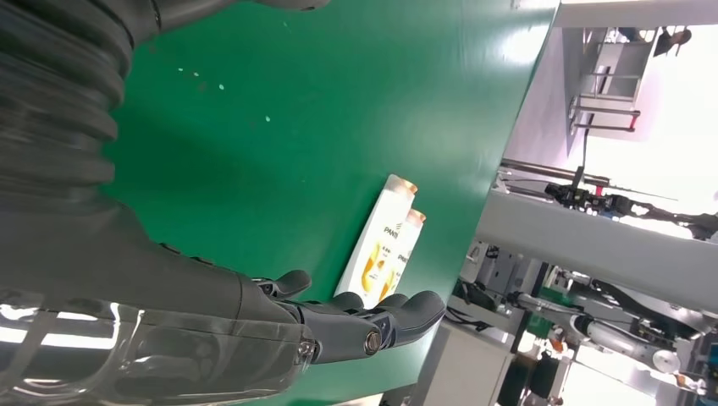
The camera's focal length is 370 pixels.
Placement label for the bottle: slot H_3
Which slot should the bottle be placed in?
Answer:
The bottle should be placed in slot H_3.
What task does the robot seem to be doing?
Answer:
Reaching to pick up bottles
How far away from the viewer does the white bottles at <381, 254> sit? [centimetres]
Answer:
Somewhere near 45.2 cm.
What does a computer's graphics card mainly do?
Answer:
It processes and renders images so they can be shown on a display.
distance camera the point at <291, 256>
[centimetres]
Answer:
It's roughly 37.2 cm from the lens.
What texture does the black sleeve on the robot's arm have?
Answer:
Ridged, with folds like a bellows
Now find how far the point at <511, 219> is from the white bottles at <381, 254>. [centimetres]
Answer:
Roughly 143.3 cm.
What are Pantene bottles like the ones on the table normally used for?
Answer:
They normally hold hair care products such as shampoo or conditioner.
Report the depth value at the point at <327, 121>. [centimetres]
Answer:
It's about 36.1 cm away.
